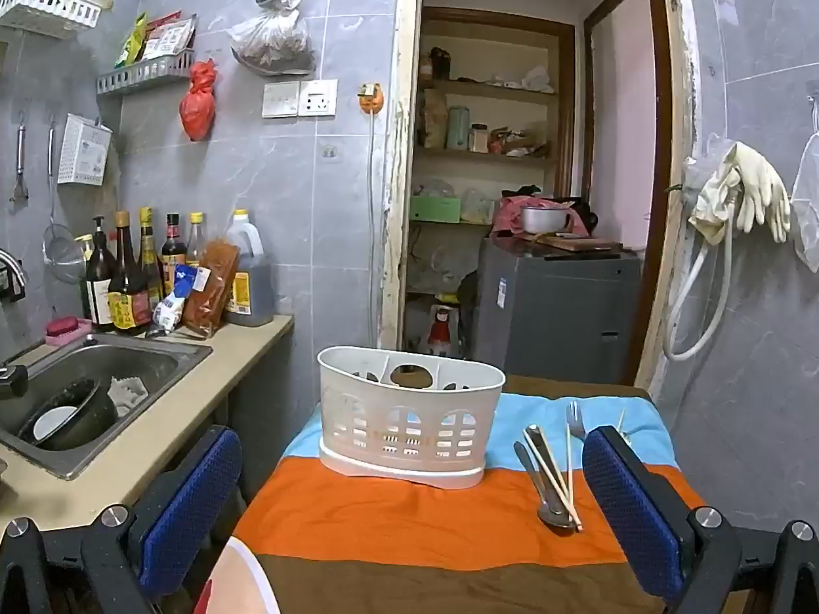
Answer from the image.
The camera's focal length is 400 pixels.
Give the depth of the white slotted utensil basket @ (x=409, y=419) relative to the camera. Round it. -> About 38 cm.
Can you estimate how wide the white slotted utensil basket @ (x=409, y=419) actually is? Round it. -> Around 18 cm, I'd say.
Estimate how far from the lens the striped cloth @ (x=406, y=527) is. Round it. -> The camera is 34 cm from the striped cloth @ (x=406, y=527).
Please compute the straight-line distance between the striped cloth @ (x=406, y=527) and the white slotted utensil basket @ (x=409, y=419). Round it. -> The distance is about 11 cm.
